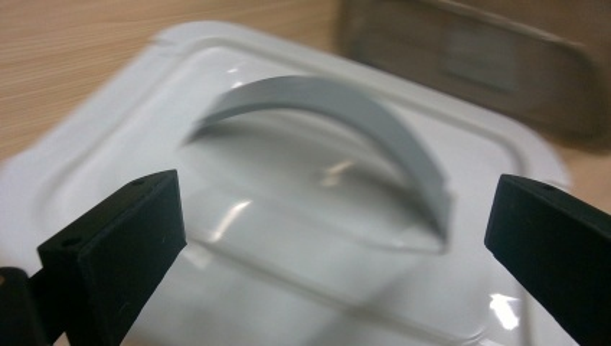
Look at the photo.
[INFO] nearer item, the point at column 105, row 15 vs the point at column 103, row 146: the point at column 103, row 146
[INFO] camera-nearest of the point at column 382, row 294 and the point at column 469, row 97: the point at column 382, row 294
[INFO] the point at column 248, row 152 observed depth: 16 centimetres
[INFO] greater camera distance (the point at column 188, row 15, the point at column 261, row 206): the point at column 188, row 15
